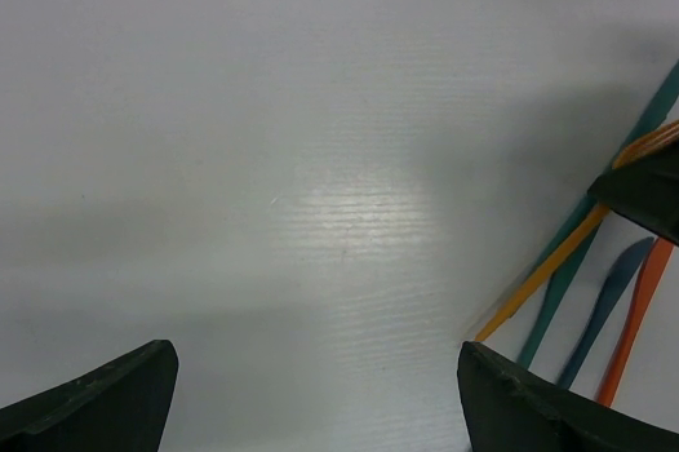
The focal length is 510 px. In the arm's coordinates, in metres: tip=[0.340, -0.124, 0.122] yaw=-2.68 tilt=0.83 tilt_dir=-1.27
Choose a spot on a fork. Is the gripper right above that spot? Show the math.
Fork: at (562, 246)
Spot straight below the gripper: (283, 310)
Error right in the image ≈ 0.161 m
Error up in the image ≈ 0.034 m
Image right, in the arm's axes = (cos(yaw), sin(yaw)) = (cos(-2.68), sin(-2.68)) = (-0.895, -0.445)
Image up, in the arm's axes = (-sin(yaw), cos(yaw)) = (0.445, -0.895)
Move = error right × image right + error up × image up = 0.161 × (-0.895, -0.445) + 0.034 × (0.445, -0.895) = (-0.129, -0.102) m
Goal = tip + move = (0.340, -0.124) + (-0.129, -0.102) = (0.211, -0.226) m
Length of the move = √((-0.129)² + (-0.102)²) = 0.164 m
Lined up (within 0.02 m)? 0.164 ≥ 0.02, so no
